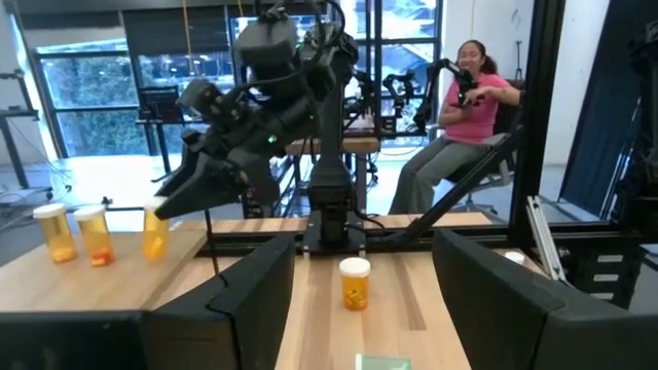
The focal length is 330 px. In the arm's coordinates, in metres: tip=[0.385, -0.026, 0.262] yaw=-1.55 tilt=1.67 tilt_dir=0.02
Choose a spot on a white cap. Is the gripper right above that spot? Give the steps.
White cap: at (355, 266)
Where the gripper would land: below the picture
Gap right in the picture ≈ 0.015 m
Gap up in the picture ≈ 0.344 m
Picture right, in the arm's axes = (cos(yaw), sin(yaw)) = (cos(-1.55), sin(-1.55)) = (0.021, -1.000)
Picture up, in the arm's axes = (-sin(yaw), cos(yaw)) = (1.000, 0.021)
Move = gap right · picture right + gap up · picture up = 0.015 · (0.021, -1.000) + 0.344 · (1.000, 0.021) = (0.344, -0.008) m
New position = tip + move = (0.385, -0.026) + (0.344, -0.008) = (0.729, -0.034) m
Length of the move = √(0.344² + (-0.008)²) = 0.344 m
Lined up (within 0.02 m)? 0.344 ≥ 0.02, so no
